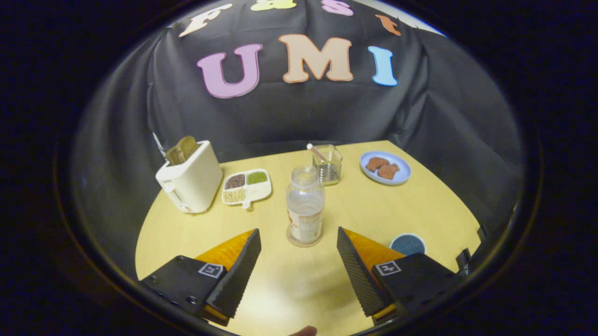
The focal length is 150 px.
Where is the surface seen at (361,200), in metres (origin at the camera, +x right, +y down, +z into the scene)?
(0.161, 0.085, 0.396)

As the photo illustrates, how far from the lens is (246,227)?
330 mm

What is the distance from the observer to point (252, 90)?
532 mm

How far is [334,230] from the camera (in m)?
0.320

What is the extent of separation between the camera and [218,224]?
33.5 cm

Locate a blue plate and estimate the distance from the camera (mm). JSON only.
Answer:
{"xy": [385, 167], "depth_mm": 482}

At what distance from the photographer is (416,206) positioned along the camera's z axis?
13.72 inches

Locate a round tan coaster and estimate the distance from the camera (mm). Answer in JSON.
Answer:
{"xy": [304, 242], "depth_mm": 291}

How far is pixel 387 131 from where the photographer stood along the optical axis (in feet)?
2.528

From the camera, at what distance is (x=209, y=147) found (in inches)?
15.89

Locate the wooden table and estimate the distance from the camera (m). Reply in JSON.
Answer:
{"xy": [420, 210], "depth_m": 0.334}

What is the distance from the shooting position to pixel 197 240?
0.283 meters

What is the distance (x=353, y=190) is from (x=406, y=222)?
19.1 centimetres

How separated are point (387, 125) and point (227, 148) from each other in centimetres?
88.4

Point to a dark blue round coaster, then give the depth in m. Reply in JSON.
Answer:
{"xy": [408, 244], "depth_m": 0.197}

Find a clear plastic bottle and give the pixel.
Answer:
(305, 205)

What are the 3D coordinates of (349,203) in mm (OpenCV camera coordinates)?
(126, 90, 393)

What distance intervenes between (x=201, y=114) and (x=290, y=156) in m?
0.480

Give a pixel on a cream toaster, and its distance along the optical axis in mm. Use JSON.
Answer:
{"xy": [190, 177], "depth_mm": 300}

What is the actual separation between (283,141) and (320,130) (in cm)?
18.8

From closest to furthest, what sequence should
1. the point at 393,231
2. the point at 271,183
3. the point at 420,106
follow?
1. the point at 393,231
2. the point at 271,183
3. the point at 420,106

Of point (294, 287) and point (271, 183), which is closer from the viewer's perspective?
point (294, 287)

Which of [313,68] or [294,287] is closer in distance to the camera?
[294,287]
